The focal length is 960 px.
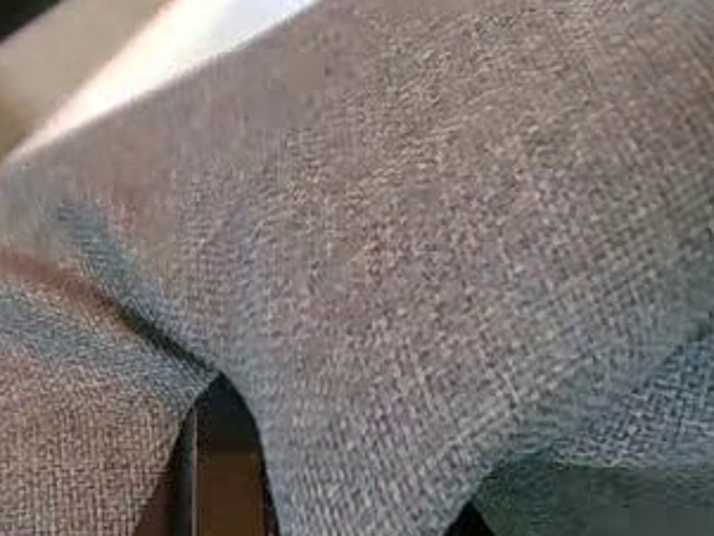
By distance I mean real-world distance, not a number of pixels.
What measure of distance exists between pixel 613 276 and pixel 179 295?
0.048m

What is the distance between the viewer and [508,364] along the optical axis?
0.069 meters

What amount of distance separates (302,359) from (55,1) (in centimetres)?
94.4

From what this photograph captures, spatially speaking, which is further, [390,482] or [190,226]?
[190,226]

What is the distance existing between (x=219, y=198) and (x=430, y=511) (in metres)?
0.043

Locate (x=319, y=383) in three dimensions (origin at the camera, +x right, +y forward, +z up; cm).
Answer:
(-0.3, 7.5, -0.9)

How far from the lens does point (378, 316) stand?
0.241 feet

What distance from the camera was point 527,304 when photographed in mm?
69

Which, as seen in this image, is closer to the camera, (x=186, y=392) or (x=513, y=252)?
(x=513, y=252)

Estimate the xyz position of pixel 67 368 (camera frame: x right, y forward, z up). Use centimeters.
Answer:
(-3.4, 10.8, -1.2)

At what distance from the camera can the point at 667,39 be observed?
80mm

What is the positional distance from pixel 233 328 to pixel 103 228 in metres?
0.030

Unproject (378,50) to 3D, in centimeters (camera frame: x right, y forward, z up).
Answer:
(0.2, 9.1, 2.0)

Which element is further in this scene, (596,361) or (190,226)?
(190,226)

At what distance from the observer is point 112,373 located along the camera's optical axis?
108mm

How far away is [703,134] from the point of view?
0.075 m

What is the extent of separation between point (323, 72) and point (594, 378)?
0.041 meters

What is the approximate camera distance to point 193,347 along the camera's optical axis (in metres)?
0.102

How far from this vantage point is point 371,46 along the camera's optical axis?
0.302 ft

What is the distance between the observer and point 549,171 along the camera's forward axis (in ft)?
0.243

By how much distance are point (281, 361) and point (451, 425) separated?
1.7 cm
